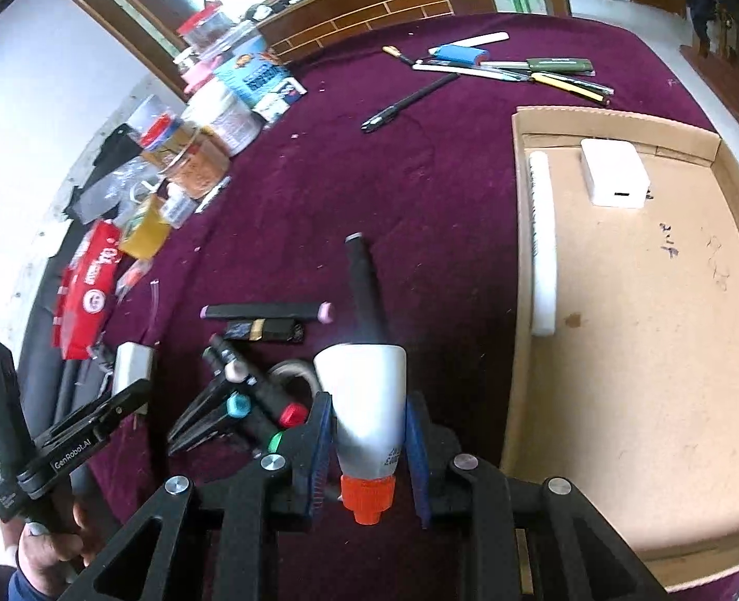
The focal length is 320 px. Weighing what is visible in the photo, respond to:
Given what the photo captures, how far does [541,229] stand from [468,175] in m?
0.086

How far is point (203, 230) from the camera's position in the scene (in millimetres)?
370

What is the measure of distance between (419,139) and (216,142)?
306mm

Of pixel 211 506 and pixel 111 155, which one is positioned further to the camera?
pixel 111 155

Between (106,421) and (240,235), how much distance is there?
9.26 inches

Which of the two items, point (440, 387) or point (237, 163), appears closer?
point (440, 387)

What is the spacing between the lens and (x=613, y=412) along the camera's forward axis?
5.08 inches

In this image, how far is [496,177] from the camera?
228 mm

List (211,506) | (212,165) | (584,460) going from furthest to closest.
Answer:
(212,165) → (584,460) → (211,506)

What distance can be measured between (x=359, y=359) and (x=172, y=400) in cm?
26.6

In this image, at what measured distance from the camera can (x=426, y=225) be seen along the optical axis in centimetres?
23.4

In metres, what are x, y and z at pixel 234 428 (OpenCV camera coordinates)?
(-0.096, 0.090, 0.199)

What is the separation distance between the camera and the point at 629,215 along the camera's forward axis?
16.3cm

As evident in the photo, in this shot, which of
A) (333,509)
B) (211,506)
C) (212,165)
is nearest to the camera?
(211,506)

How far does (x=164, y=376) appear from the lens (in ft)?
0.948

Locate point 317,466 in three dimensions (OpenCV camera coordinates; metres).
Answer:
(-0.014, 0.045, 0.078)

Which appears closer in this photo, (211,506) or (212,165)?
(211,506)

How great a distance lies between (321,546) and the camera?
0.162 metres

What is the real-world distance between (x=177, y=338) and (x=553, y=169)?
1.291 feet

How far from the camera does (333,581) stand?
0.483 feet

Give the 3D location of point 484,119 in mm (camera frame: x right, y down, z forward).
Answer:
(111, -177, 260)

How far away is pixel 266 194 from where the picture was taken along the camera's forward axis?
337 millimetres

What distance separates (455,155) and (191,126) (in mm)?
353
